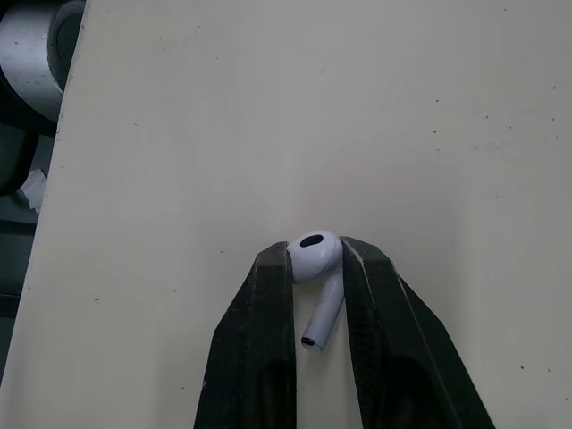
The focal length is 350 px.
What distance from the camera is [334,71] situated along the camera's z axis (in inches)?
4.43

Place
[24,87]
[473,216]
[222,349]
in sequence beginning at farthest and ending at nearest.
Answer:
[24,87]
[473,216]
[222,349]

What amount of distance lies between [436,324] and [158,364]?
8.0cm

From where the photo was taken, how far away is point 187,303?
0.106 metres

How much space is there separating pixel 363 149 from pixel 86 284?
0.096m

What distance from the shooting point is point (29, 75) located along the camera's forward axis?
214 millimetres

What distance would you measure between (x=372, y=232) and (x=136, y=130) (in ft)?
0.272

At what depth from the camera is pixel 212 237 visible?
0.108m

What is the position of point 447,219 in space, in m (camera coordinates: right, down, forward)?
(0.048, 0.001, 0.104)

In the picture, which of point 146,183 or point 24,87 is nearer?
point 146,183

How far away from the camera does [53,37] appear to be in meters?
0.210

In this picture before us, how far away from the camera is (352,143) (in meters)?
0.109

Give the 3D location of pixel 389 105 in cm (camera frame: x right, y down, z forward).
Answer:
(3.2, -3.5, 11.0)

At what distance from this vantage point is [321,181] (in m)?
0.108

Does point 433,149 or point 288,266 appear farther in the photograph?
point 433,149

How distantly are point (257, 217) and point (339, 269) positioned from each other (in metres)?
0.031

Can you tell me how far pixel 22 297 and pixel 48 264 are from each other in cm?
1.3

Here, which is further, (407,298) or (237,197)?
(237,197)

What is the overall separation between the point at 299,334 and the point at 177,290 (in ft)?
0.129

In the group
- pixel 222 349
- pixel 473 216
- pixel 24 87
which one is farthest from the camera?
pixel 24 87

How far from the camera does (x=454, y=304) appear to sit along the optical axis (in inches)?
3.93

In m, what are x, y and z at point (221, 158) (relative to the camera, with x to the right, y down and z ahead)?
(-0.021, -0.018, 0.111)

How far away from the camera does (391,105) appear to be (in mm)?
110
